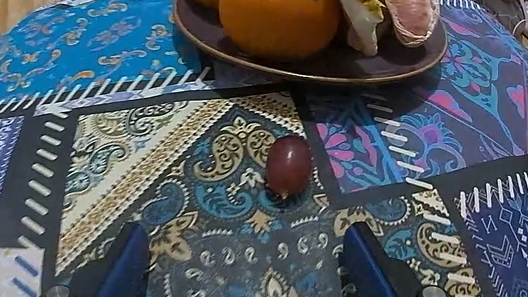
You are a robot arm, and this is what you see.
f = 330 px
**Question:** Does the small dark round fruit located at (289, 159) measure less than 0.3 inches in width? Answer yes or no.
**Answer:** No.

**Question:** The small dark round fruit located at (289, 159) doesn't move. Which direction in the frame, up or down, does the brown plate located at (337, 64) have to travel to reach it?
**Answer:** down

